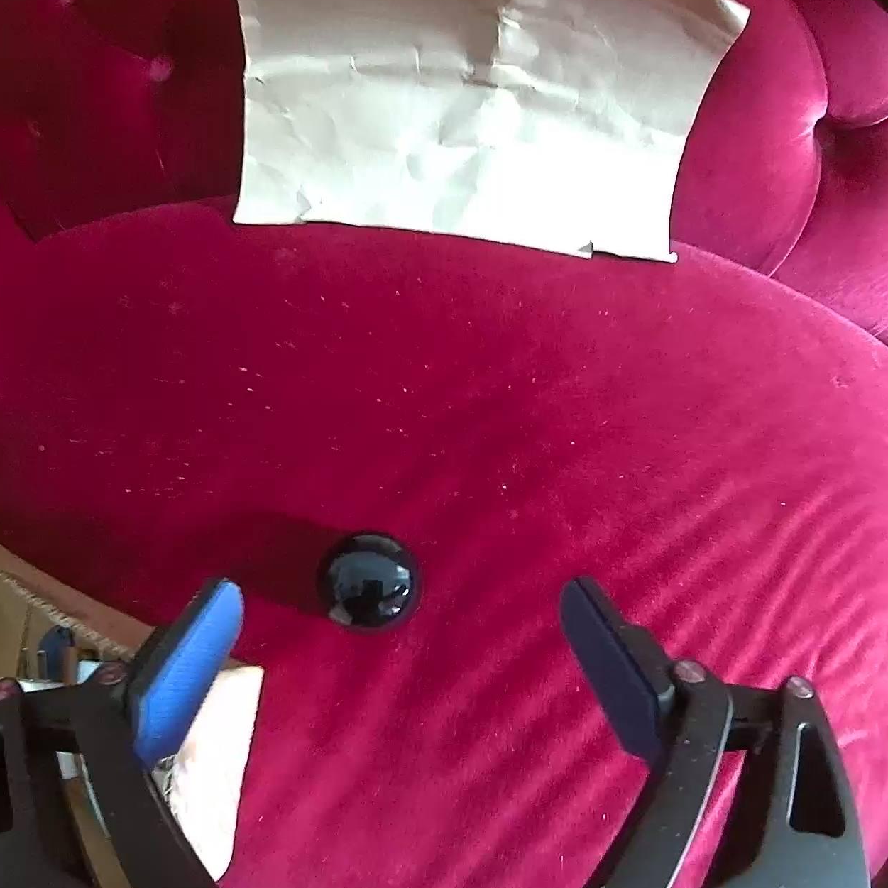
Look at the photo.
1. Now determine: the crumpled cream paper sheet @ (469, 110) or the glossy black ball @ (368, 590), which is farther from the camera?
the crumpled cream paper sheet
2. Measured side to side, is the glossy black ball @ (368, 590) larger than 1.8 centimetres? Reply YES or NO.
YES
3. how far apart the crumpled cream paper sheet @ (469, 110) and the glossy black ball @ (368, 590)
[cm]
28.2 centimetres
